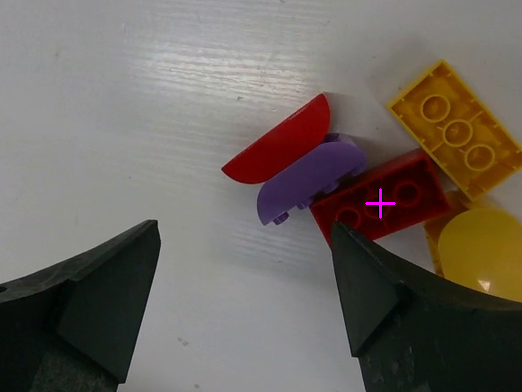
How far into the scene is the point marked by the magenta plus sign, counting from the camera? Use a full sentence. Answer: The estimated depth of the point marked by the magenta plus sign from the camera is 7.2 inches.
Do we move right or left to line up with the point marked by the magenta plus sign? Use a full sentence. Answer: The side of the gripper that the point marked by the magenta plus sign is on is the right.
